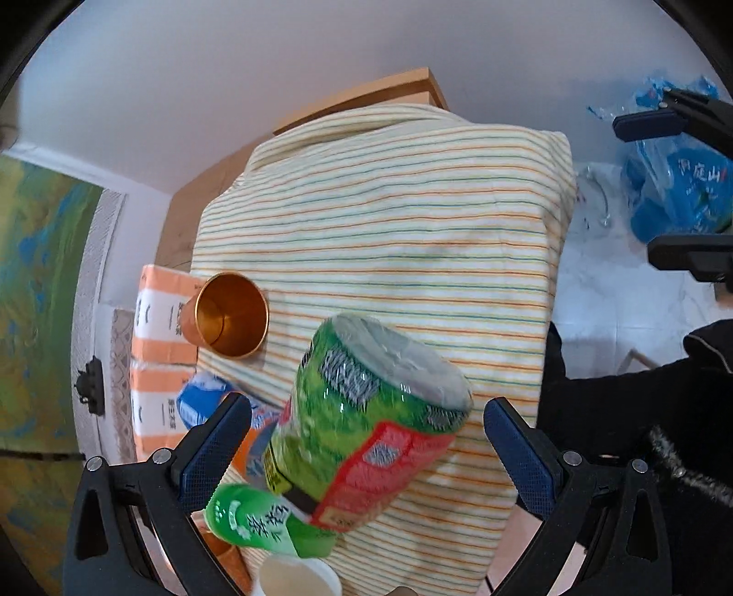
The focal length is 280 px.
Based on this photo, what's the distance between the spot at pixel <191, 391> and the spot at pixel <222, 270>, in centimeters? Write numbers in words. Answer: fifteen centimetres
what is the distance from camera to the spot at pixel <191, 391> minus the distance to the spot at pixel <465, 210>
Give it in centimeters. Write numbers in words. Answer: four centimetres
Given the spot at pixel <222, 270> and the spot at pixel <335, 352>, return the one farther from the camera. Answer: the spot at pixel <222, 270>
